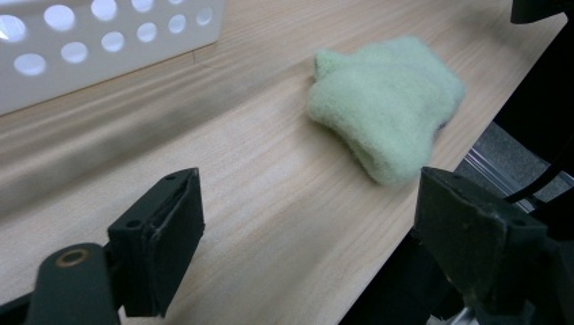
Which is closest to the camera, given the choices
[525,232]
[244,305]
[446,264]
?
[525,232]

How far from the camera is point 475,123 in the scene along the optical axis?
202mm

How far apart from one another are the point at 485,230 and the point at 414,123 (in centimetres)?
9.2

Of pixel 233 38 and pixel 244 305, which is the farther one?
pixel 233 38

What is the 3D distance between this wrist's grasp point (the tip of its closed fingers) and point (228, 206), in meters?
0.037

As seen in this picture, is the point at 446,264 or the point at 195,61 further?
the point at 195,61

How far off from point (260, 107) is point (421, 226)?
9.8 centimetres

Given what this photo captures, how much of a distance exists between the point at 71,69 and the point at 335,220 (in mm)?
128

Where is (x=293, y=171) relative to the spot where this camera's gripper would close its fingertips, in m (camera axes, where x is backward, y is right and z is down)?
(-0.028, -0.007, -0.003)

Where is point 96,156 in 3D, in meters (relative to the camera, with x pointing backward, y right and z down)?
(-0.118, -0.077, -0.003)

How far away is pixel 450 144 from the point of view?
7.24 inches

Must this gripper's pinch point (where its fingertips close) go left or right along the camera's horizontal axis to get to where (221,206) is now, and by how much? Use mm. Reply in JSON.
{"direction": "left", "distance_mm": 37}

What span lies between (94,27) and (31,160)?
5.5cm

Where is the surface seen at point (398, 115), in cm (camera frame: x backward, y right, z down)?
(-14.6, 5.5, -2.3)

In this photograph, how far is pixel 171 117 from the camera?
137 mm

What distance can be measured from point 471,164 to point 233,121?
1203 mm

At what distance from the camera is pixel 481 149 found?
3.794ft

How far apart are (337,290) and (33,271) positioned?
0.107 metres

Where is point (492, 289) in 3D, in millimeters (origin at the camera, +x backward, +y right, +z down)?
(-64, 45, 28)

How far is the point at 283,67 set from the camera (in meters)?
0.175

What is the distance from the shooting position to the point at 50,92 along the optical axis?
0.120 metres

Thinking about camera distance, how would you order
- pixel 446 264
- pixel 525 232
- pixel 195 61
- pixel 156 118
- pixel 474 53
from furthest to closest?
pixel 474 53
pixel 195 61
pixel 156 118
pixel 446 264
pixel 525 232

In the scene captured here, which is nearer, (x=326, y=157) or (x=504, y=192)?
(x=326, y=157)

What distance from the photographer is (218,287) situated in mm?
108

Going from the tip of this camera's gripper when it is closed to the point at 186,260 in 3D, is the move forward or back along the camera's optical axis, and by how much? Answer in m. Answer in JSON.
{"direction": "back", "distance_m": 0.032}

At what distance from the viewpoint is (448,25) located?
0.261 metres

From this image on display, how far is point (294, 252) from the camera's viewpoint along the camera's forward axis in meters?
0.122
